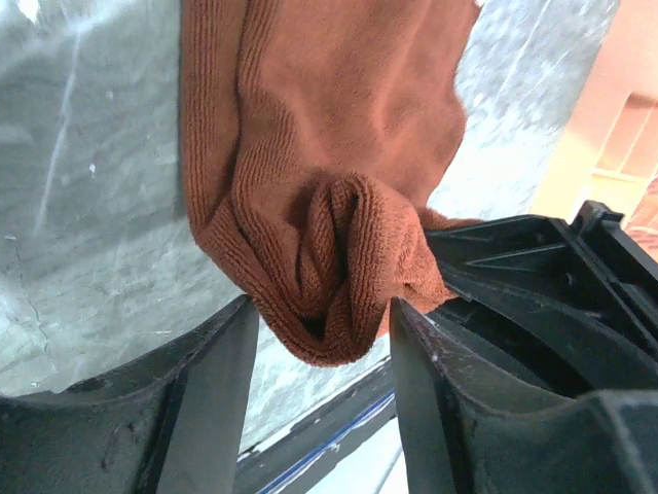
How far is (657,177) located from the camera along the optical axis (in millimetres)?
648

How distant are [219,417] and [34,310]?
0.087 metres

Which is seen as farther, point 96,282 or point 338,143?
point 338,143

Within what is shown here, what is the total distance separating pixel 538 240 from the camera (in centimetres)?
20.4

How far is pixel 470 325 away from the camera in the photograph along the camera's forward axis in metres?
0.190

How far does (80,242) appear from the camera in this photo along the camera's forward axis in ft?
0.475

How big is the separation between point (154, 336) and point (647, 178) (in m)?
0.503

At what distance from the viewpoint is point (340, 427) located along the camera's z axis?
0.384 meters

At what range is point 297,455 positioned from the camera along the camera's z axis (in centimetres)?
34.8

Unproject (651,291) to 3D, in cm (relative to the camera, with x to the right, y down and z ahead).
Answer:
(12.4, 1.7, 16.5)

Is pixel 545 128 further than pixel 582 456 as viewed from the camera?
Yes

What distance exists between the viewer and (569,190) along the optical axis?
465 millimetres

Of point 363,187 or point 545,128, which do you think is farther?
point 545,128

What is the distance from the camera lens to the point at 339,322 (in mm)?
147

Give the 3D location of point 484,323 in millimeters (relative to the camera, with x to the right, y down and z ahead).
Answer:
(68, 33, 190)

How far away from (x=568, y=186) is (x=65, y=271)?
1.547 ft

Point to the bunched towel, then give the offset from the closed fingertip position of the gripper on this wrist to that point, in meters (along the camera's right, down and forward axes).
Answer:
[319,134], offset (-0.002, -0.063, 0.026)
